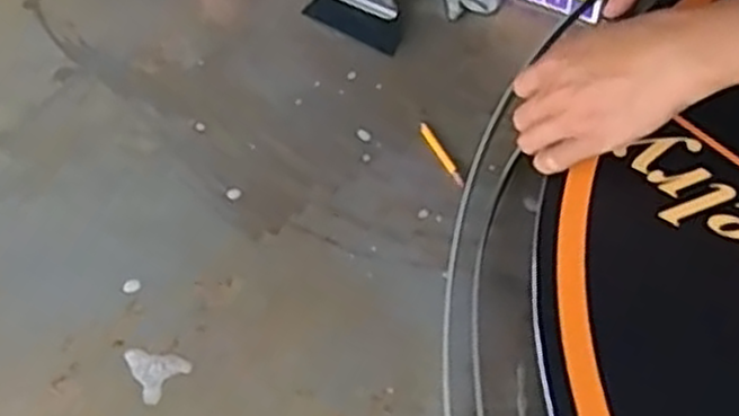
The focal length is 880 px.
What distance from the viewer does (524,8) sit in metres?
1.000

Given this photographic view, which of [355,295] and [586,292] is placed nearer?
[586,292]

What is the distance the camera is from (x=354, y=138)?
0.878 m

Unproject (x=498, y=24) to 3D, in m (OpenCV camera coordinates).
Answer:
(0.145, -0.206, 0.978)

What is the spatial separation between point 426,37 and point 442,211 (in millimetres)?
242

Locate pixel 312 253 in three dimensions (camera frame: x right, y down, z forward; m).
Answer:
(-0.051, 0.041, 0.800)

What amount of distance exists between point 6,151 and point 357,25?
38.9 centimetres

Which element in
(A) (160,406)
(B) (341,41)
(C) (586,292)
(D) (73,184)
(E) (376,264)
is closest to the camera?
(C) (586,292)

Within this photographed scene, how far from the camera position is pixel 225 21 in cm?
100.7

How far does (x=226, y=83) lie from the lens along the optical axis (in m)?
0.938

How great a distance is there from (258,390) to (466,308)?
0.182 metres

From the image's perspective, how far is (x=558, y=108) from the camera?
24.31 inches

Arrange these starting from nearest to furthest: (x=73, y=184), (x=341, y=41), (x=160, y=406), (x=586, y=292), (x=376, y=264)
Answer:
1. (x=586, y=292)
2. (x=160, y=406)
3. (x=376, y=264)
4. (x=73, y=184)
5. (x=341, y=41)

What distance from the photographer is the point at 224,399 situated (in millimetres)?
711

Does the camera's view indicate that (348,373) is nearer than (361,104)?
Yes

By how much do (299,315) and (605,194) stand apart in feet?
0.940

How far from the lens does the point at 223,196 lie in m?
0.840

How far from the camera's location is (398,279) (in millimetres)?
776

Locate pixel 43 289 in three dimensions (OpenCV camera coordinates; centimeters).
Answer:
(-28.9, 7.2, 79.0)

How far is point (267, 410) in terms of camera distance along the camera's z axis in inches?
27.64

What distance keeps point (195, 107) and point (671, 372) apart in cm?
56.0

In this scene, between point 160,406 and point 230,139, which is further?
point 230,139

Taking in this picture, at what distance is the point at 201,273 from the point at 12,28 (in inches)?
16.93
